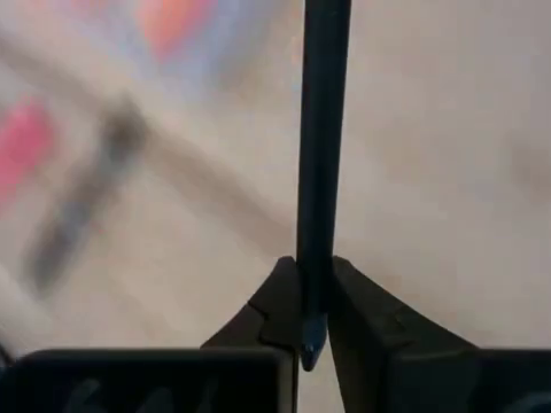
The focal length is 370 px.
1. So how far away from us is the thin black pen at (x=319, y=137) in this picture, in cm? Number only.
8.6
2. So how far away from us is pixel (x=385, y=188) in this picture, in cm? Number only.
17.1
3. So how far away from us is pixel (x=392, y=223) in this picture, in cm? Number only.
16.8
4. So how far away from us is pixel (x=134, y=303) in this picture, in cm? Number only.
21.3
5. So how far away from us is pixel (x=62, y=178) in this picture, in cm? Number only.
24.1
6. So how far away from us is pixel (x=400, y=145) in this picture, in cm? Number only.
17.0
